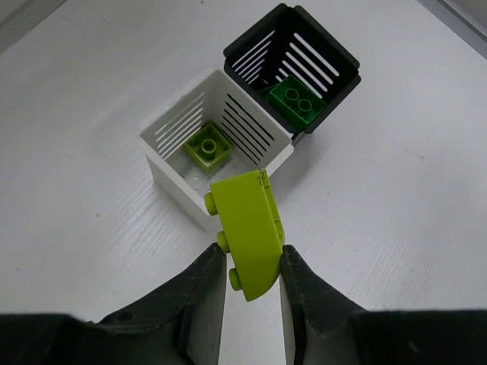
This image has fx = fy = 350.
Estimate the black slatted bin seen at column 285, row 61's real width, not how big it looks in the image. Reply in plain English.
The black slatted bin seen at column 285, row 61 is roughly 8.5 cm across.
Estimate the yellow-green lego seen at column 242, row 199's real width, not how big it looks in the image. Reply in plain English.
The yellow-green lego seen at column 242, row 199 is roughly 2.5 cm across.
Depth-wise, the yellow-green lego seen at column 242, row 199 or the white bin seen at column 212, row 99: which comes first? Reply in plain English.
The nearer to the camera, of the yellow-green lego seen at column 242, row 199 and the white bin seen at column 212, row 99, is the yellow-green lego.
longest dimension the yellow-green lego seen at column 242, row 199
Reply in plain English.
End to end, the yellow-green lego seen at column 242, row 199 spans about 4.5 cm.
